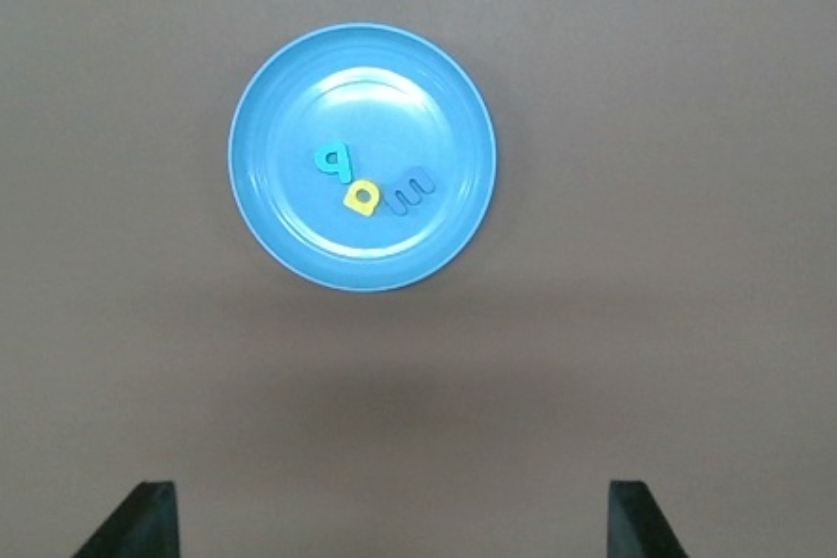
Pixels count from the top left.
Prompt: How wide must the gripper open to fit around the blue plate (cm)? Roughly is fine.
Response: The blue plate: about 20 centimetres.

